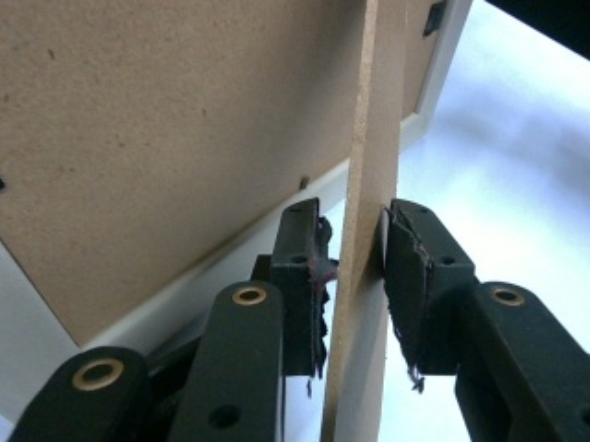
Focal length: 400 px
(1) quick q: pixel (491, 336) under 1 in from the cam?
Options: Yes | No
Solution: No
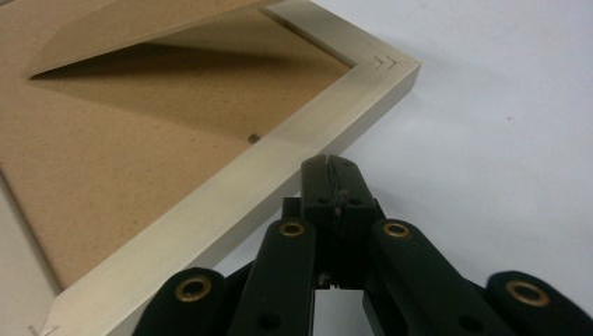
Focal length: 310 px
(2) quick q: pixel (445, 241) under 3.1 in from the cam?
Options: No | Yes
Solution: No
